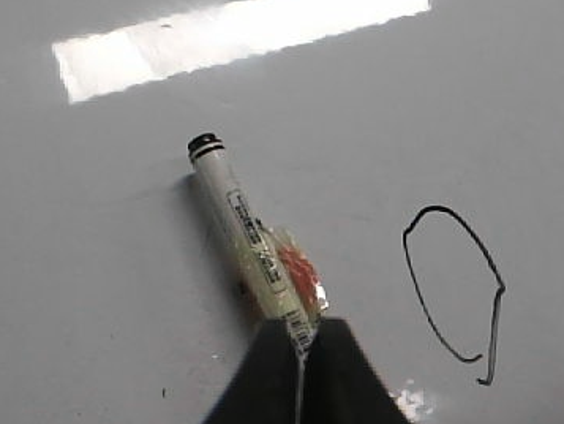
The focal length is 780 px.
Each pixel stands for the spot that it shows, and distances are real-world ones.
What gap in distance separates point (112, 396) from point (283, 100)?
0.465ft

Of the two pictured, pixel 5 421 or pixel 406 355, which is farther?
pixel 406 355

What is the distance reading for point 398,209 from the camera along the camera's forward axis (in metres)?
0.339

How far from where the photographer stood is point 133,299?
1.010 feet

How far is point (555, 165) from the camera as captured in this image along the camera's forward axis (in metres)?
0.360

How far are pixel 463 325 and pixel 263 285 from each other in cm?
8.9

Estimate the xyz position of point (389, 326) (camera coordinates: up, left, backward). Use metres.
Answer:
(-0.047, -0.044, -0.323)

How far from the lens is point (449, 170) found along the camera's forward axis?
349 mm

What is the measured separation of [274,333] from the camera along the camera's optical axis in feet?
0.367

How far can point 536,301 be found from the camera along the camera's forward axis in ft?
1.111

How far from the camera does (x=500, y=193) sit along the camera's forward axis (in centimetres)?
35.0

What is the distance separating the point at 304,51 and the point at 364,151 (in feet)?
0.181

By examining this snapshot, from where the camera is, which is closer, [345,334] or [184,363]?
[345,334]

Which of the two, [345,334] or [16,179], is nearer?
[345,334]

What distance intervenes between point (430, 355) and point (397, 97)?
0.116 metres

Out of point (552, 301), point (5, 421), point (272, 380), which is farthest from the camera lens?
point (552, 301)

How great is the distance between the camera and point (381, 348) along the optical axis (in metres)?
0.320

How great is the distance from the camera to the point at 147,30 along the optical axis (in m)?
0.345

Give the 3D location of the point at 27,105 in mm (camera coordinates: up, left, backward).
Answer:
(45, 106, -325)

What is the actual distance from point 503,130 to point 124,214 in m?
0.177

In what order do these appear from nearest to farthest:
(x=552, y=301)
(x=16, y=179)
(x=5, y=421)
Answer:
(x=5, y=421), (x=16, y=179), (x=552, y=301)

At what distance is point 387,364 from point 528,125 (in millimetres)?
133

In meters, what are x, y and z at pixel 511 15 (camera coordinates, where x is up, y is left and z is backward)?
(0.098, -0.115, -0.382)
